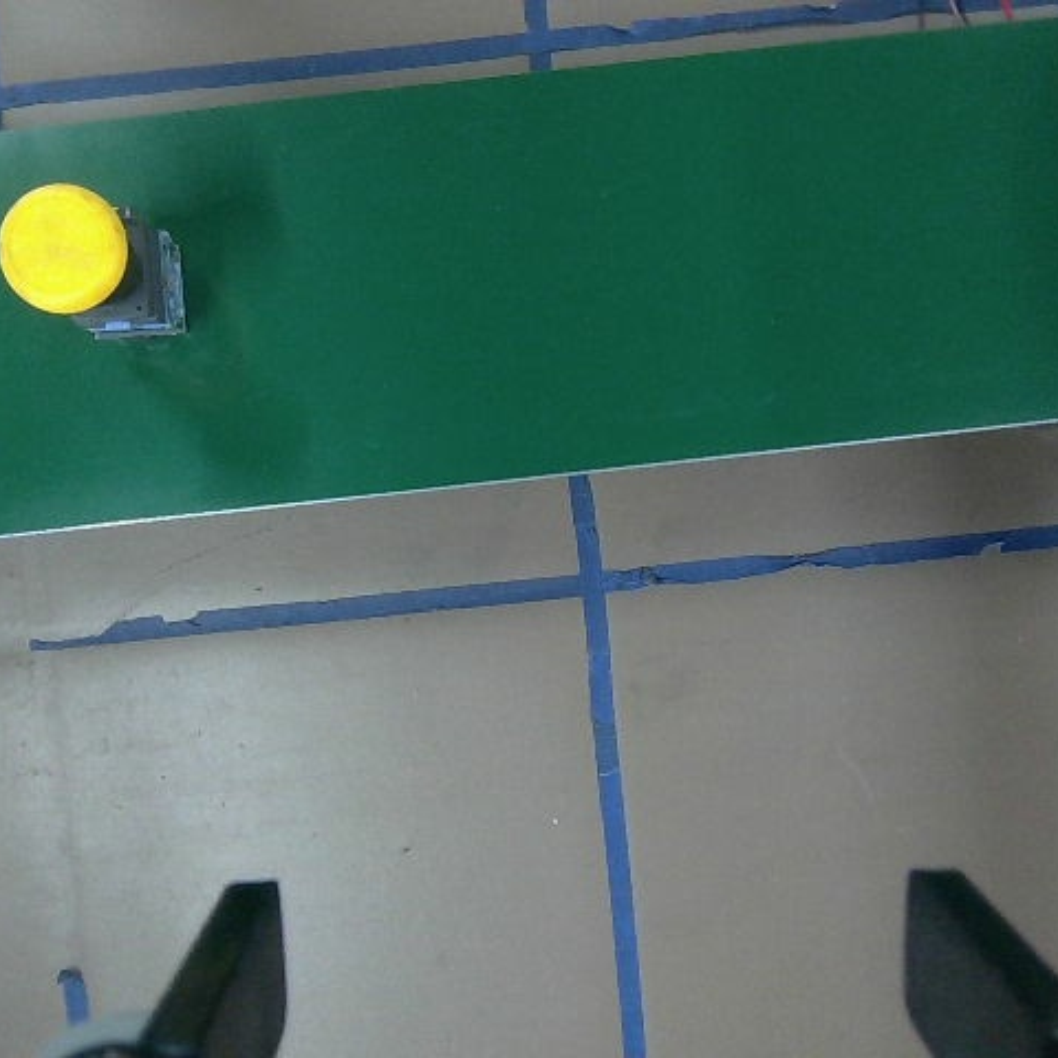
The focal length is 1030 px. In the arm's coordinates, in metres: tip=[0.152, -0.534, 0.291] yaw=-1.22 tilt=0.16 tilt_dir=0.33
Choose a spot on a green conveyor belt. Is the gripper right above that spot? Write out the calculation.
Green conveyor belt: pixel (895, 236)
Spot straight below the gripper: (539, 688)
Offset right in the image ~ 0.134 m
Offset up in the image ~ 0.174 m
Image right, in the arm's axes = (cos(yaw), sin(yaw)) = (cos(-1.22), sin(-1.22)) = (0.344, -0.939)
Image up, in the arm's axes = (-sin(yaw), cos(yaw)) = (0.939, 0.344)
Move = offset right * image right + offset up * image up = 0.134 * (0.344, -0.939) + 0.174 * (0.939, 0.344) = (0.209, -0.066) m
New position = tip + move = (0.152, -0.534) + (0.209, -0.066) = (0.361, -0.600) m
Distance to move = sqrt(0.209**2 + (-0.066)**2) = 0.219 m
Lined up (within 0.02 m)? 0.219 >= 0.02, so no
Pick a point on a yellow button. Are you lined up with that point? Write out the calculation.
Yellow button: pixel (62, 247)
Spot straight below the gripper: (539, 688)
Offset right in the image ~ -0.150 m
Offset up in the image ~ 0.156 m
Image right, in the arm's axes = (cos(yaw), sin(yaw)) = (cos(-1.22), sin(-1.22)) = (0.344, -0.939)
Image up, in the arm's axes = (-sin(yaw), cos(yaw)) = (0.939, 0.344)
Move = offset right * image right + offset up * image up = -0.150 * (0.344, -0.939) + 0.156 * (0.939, 0.344) = (0.095, 0.195) m
New position = tip + move = (0.152, -0.534) + (0.095, 0.195) = (0.247, -0.339) m
Distance to move = sqrt(0.095**2 + 0.195**2) = 0.217 m
Lined up (within 0.02 m)? 0.217 >= 0.02, so no
